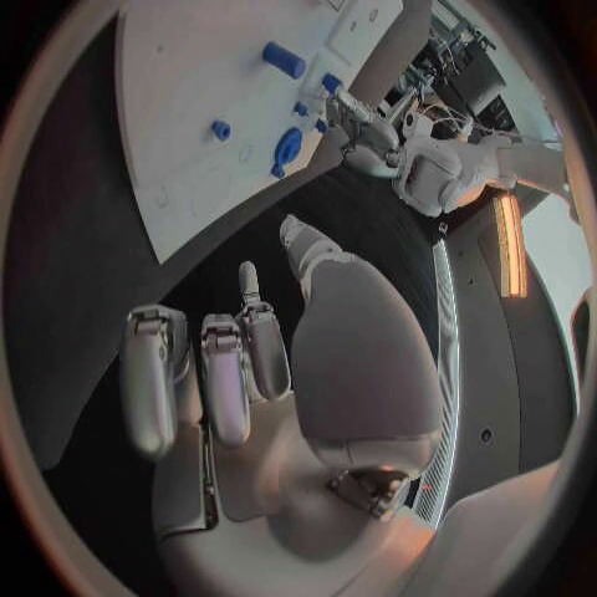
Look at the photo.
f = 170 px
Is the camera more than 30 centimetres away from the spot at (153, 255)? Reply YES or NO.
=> NO
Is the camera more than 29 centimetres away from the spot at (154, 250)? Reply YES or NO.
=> NO
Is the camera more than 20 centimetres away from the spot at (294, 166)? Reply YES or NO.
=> YES
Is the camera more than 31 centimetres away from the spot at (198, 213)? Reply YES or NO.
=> NO
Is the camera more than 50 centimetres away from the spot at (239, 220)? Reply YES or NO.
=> NO
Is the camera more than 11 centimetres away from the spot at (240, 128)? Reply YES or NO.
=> YES
